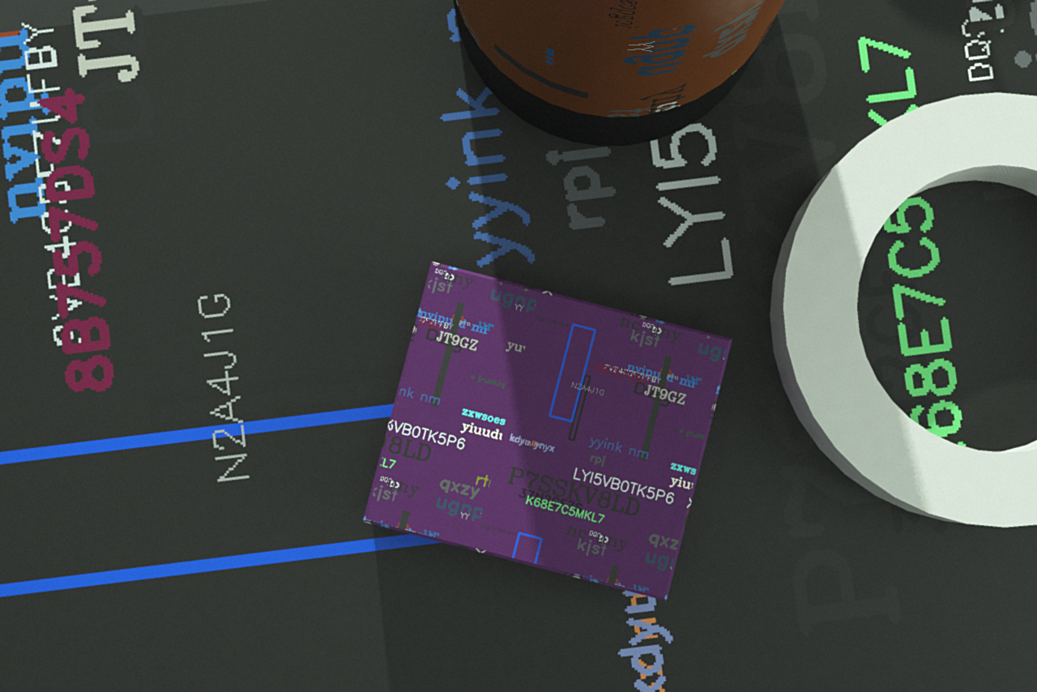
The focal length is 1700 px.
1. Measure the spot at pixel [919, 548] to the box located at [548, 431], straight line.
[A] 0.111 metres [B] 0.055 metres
A
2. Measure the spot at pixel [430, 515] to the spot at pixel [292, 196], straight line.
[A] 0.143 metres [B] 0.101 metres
B
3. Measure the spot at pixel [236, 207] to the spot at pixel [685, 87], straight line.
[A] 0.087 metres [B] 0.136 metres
B
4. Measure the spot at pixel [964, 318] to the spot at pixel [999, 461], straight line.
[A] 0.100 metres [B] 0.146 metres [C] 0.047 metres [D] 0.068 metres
C
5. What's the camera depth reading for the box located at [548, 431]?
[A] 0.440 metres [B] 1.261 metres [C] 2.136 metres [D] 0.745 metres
A
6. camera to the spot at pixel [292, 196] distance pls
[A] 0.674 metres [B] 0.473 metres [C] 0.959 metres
B
